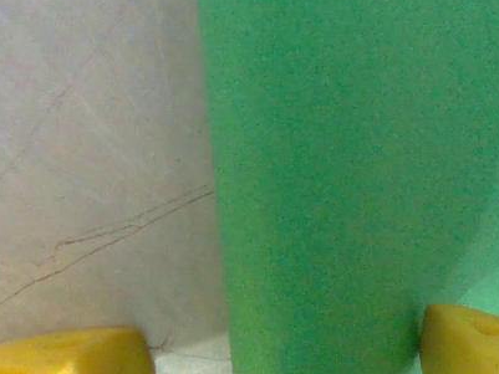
Give the distance from the end effector fingertips to the green paper located at (411,5). Use meters. Round it.
0.06 meters

